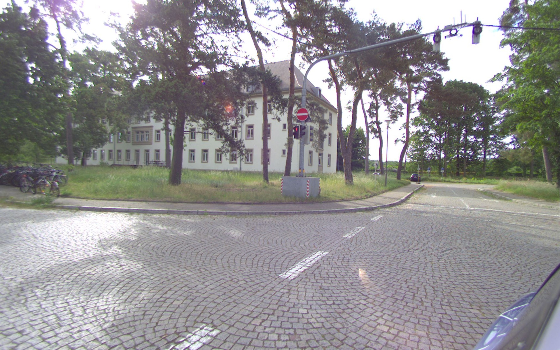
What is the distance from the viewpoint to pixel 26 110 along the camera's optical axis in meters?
19.8

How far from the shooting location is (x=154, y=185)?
48.7 ft

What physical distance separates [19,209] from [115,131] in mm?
57446

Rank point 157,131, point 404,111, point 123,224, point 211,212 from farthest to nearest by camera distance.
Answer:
point 157,131
point 404,111
point 211,212
point 123,224

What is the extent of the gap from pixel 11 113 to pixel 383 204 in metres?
27.6

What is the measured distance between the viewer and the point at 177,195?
471 inches

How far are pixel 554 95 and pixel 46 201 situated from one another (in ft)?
87.4

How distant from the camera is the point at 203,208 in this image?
1010cm

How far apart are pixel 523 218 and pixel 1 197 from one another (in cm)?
1982

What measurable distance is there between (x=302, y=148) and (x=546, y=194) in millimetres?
25671

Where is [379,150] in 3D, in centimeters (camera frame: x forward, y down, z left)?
(4591, -316, -1645)

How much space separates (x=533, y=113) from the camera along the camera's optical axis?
69.5ft

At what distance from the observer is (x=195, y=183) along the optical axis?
1744 centimetres

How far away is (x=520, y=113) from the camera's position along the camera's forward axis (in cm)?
2087

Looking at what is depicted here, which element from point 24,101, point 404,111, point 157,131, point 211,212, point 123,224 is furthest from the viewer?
point 157,131

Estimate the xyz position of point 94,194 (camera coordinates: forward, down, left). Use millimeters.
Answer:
(12089, 929, 7593)

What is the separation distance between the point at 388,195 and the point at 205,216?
1209 centimetres

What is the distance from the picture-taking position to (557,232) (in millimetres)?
7695

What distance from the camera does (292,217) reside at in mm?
9142

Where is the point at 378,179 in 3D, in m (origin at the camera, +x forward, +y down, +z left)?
(22.14, 0.58, -7.79)

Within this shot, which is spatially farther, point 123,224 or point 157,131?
point 157,131

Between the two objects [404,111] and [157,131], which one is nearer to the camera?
[404,111]

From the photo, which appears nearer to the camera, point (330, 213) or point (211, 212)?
point (211, 212)
